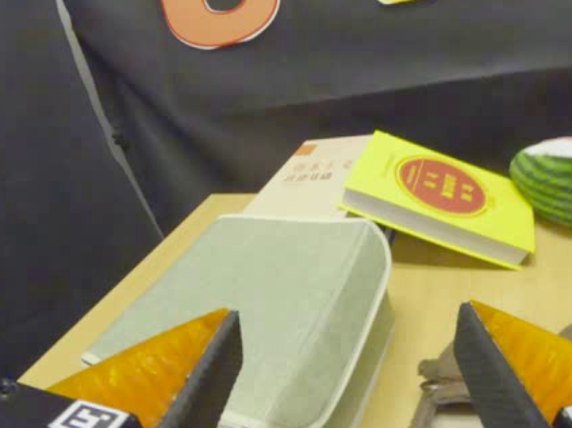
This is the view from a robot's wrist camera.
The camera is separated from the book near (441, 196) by 555 mm.
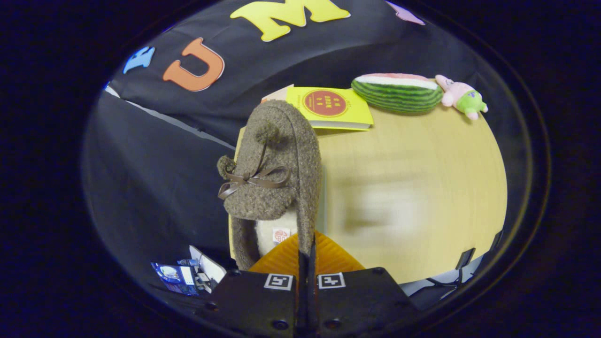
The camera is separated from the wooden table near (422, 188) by 319 mm.
